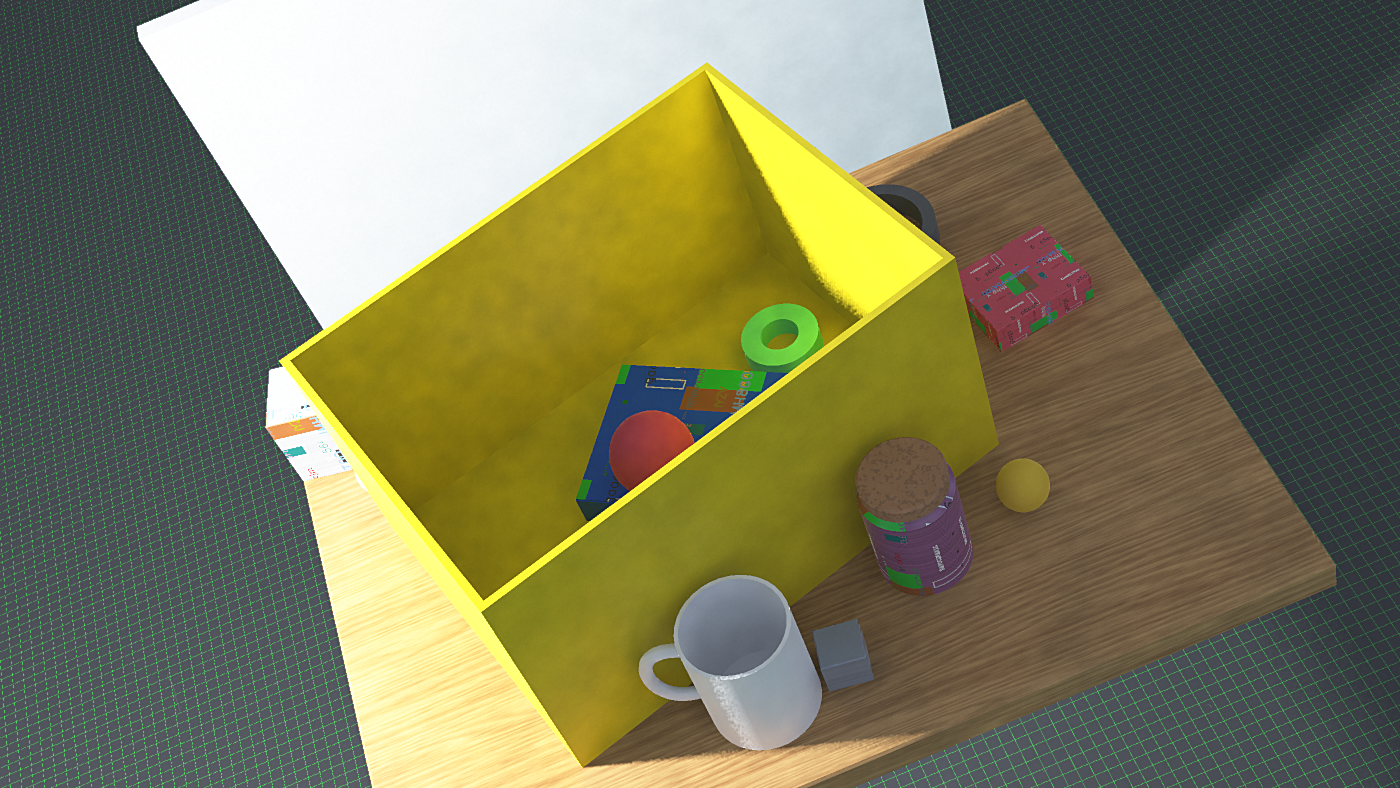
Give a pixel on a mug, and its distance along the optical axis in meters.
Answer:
(736, 644), 1.434 meters

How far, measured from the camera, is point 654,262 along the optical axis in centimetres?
161.2

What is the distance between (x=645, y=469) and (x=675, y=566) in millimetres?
135

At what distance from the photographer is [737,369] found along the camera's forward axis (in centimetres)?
161.7

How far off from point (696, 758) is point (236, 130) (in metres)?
0.848

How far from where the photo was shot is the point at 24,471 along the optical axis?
3.072 meters

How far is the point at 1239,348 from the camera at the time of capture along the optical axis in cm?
262.8

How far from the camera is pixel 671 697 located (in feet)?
4.628

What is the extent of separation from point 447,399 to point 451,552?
0.406 feet

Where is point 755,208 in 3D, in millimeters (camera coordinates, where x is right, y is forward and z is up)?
(46, 1638, 155)

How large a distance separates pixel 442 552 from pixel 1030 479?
43.6 centimetres

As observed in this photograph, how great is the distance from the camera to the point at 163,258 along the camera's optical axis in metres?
3.295

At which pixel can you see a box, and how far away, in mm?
(1023, 287), 1561 mm

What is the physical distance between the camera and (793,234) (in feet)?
5.233

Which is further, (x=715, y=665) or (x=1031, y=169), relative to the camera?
(x=1031, y=169)

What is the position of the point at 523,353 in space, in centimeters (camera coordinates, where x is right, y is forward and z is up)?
(-14.2, 158.3, 3.3)

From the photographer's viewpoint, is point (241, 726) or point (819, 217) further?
point (241, 726)

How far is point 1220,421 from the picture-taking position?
4.825ft

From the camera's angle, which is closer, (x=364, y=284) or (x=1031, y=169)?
(x=1031, y=169)
